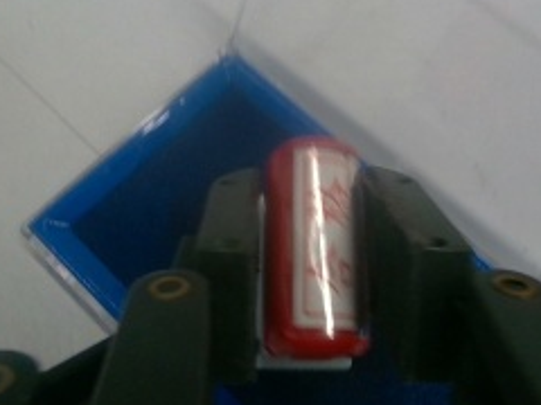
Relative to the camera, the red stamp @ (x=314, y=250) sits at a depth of 3.5 inches.
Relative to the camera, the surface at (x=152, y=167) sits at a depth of 5.8 inches.
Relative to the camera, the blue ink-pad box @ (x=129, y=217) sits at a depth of 5.6 inches.
